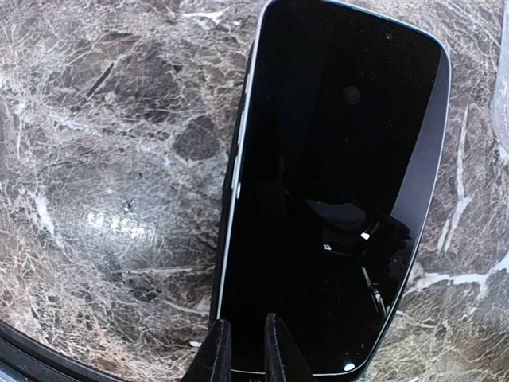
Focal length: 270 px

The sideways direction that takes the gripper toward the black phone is right.
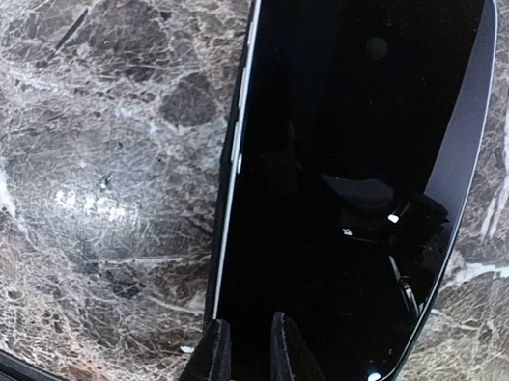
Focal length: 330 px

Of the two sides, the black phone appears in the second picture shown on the right.
